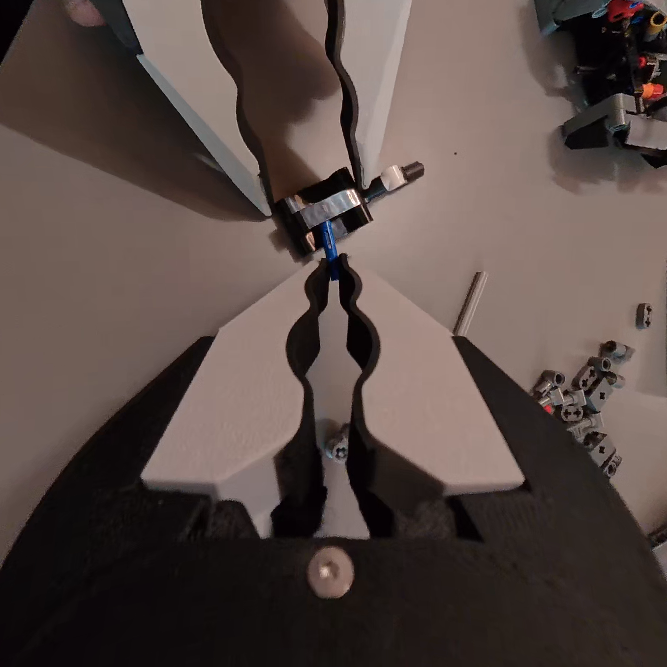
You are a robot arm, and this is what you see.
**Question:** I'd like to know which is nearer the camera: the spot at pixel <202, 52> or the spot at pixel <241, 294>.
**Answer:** the spot at pixel <202, 52>

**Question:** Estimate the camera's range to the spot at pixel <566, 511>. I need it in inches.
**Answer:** approximately 2.5 in

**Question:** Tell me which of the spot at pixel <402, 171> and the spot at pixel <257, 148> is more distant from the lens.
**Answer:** the spot at pixel <402, 171>

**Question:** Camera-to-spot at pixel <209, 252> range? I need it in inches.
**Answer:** approximately 5.8 in

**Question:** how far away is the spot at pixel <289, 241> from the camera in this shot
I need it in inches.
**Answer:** approximately 6.2 in

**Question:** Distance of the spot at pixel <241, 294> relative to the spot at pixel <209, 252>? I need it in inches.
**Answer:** approximately 0.8 in

